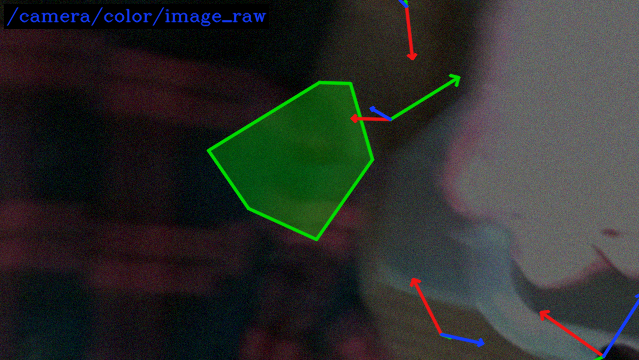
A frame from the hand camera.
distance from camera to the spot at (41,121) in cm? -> 26.3 cm
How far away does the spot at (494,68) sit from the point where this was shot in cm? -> 31.1 cm
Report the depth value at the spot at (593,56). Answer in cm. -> 31.4 cm
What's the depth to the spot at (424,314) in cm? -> 36.2 cm
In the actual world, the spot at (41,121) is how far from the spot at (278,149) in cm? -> 9.7 cm
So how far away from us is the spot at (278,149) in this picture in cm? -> 28.6 cm
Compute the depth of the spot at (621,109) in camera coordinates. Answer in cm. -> 31.5 cm
